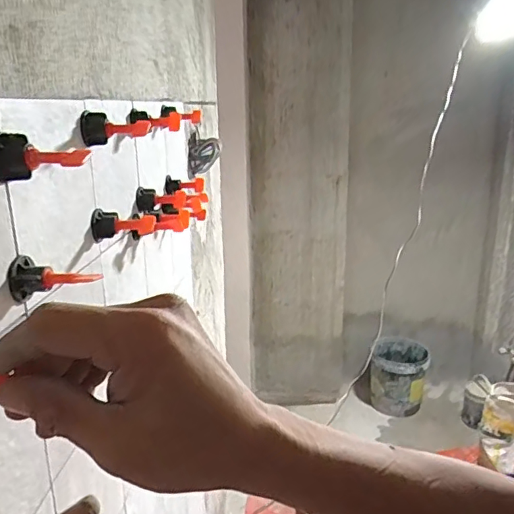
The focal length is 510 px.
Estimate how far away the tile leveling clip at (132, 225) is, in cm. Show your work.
Edges: (90, 222), (155, 229)
True size ≈ 6.5 cm
Size in pixels = sqrt((155 - 90)^2 + (229 - 222)^2) = 65 px
Distance = focal length * true size / size in pixels = 510 * 6.5 / 65 = 51.0 cm
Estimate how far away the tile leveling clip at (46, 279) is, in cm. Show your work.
Edges: (13, 300), (101, 274)
True size ≈ 6.4 cm
Size in pixels = sqrt((101 - 13)^2 + (300 - 274)^2) = 92 px
Distance = focal length * true size / size in pixels = 510 * 6.4 / 92 = 35.5 cm
